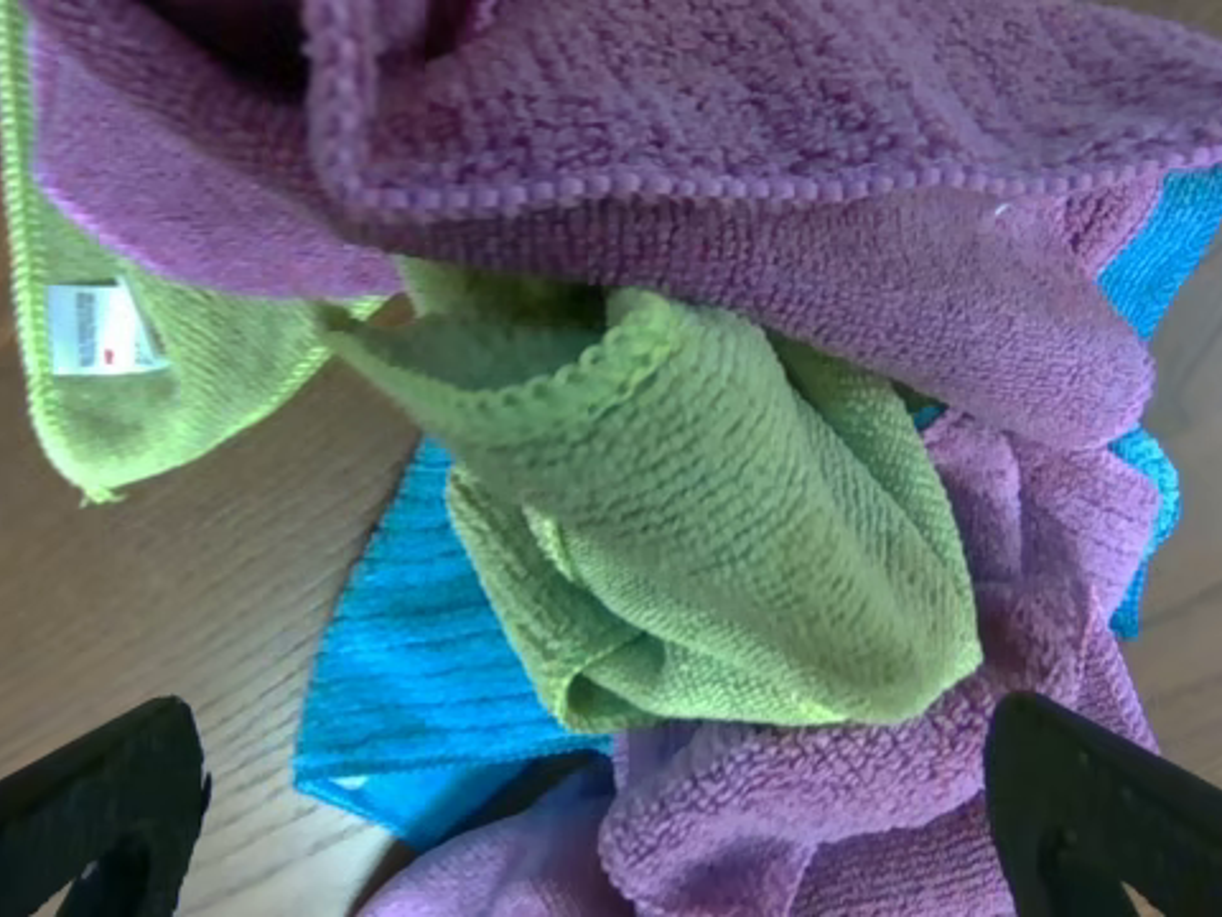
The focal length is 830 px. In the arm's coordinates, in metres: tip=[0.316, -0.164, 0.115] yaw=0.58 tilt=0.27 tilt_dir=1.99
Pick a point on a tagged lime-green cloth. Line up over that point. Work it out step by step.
Tagged lime-green cloth: at (703, 520)
Where the gripper would land: (567, 589)
Error right in the picture ~ 0.012 m
Error up in the picture ~ 0.029 m
Picture right, in the arm's axes = (cos(yaw), sin(yaw)) = (cos(0.58), sin(0.58)) = (0.836, 0.548)
Picture up, in the arm's axes = (-sin(yaw), cos(yaw)) = (-0.548, 0.836)
Move = error right * picture right + error up * picture up = 0.012 * (0.836, 0.548) + 0.029 * (-0.548, 0.836) = (-0.006, 0.031) m
Goal = tip + move = (0.316, -0.164) + (-0.006, 0.031) = (0.310, -0.133) m
Distance to move = sqrt((-0.006)**2 + 0.031**2) = 0.032 m
Lined up already (within 0.02 m)? 0.032 >= 0.02, so no
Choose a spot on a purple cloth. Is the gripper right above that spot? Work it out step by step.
Purple cloth: at (665, 143)
Where the gripper would land: (567, 589)
Error right in the picture ~ 0.009 m
Error up in the picture ~ 0.068 m
Picture right, in the arm's axes = (cos(yaw), sin(yaw)) = (cos(0.58), sin(0.58)) = (0.836, 0.548)
Picture up, in the arm's axes = (-sin(yaw), cos(yaw)) = (-0.548, 0.836)
Move = error right * picture right + error up * picture up = 0.009 * (0.836, 0.548) + 0.068 * (-0.548, 0.836) = (-0.030, 0.062) m
Goal = tip + move = (0.316, -0.164) + (-0.030, 0.062) = (0.286, -0.102) m
Distance to move = sqrt((-0.030)**2 + 0.062**2) = 0.069 m
Lined up (within 0.02 m)? 0.069 >= 0.02, so no
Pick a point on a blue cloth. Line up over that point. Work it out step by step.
Blue cloth: at (426, 724)
Where the gripper would land: (567, 589)
Error right in the picture ~ -0.034 m
Error up in the picture ~ -0.048 m
Picture right, in the arm's axes = (cos(yaw), sin(yaw)) = (cos(0.58), sin(0.58)) = (0.836, 0.548)
Picture up, in the arm's axes = (-sin(yaw), cos(yaw)) = (-0.548, 0.836)
Move = error right * picture right + error up * picture up = -0.034 * (0.836, 0.548) + (-0.048) * (-0.548, 0.836) = (-0.002, -0.059) m
Goal = tip + move = (0.316, -0.164) + (-0.002, -0.059) = (0.314, -0.223) m
Distance to move = sqrt((-0.002)**2 + (-0.059)**2) = 0.059 m
Lined up already (within 0.02 m)? 0.059 >= 0.02, so no
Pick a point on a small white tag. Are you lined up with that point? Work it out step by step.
Small white tag: at (105, 345)
Where the gripper would land: (567, 589)
Error right in the picture ~ -0.107 m
Error up in the picture ~ 0.044 m
Picture right, in the arm's axes = (cos(yaw), sin(yaw)) = (cos(0.58), sin(0.58)) = (0.836, 0.548)
Picture up, in the arm's axes = (-sin(yaw), cos(yaw)) = (-0.548, 0.836)
Move = error right * picture right + error up * picture up = -0.107 * (0.836, 0.548) + 0.044 * (-0.548, 0.836) = (-0.114, -0.022) m
Goal = tip + move = (0.316, -0.164) + (-0.114, -0.022) = (0.202, -0.186) m
Distance to move = sqrt((-0.114)**2 + (-0.022)**2) = 0.116 m
Lined up (within 0.02 m)? 0.116 >= 0.02, so no
